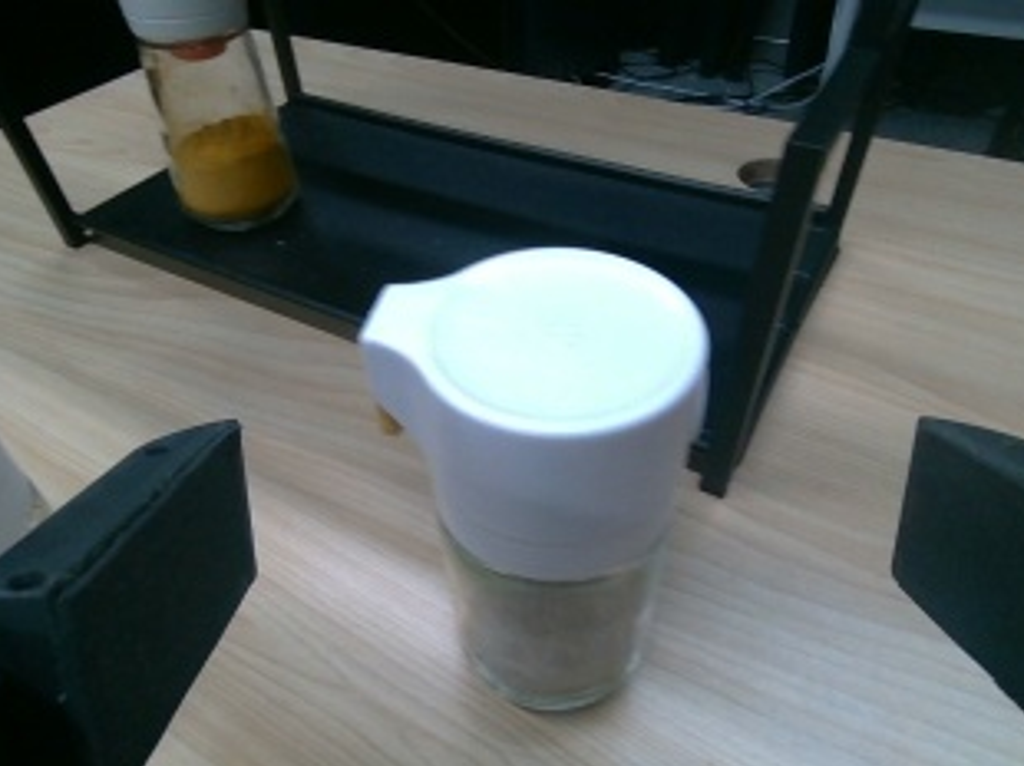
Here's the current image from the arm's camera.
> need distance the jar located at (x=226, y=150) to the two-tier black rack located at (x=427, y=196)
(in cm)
They're about 11.3 cm apart.
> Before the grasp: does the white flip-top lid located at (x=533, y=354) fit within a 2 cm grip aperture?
No
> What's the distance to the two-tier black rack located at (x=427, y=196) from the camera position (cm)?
Roughly 42.4 cm from the viewpoint.
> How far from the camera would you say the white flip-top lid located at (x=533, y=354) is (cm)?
About 14.1 cm.
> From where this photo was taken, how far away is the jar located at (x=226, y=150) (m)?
0.367 m, roughly.
